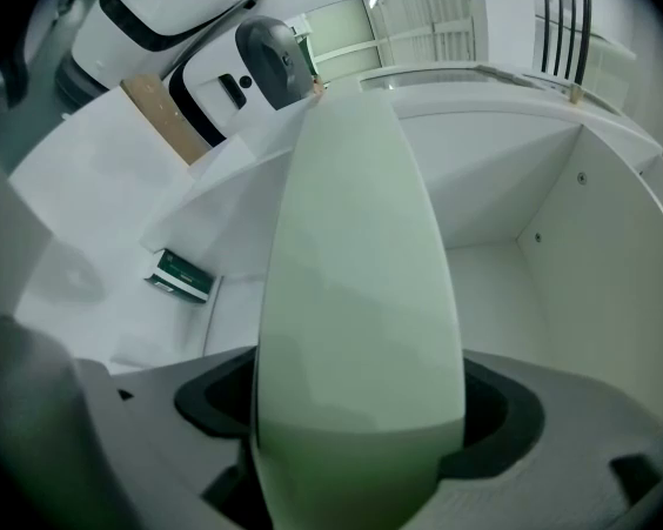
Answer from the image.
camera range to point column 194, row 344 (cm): 40.5
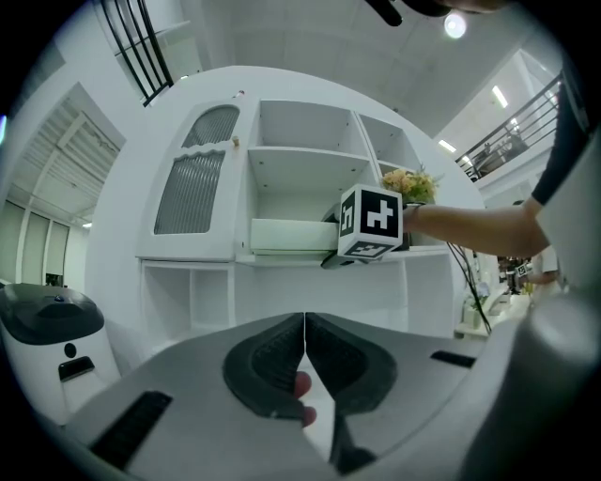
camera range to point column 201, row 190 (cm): 30.7
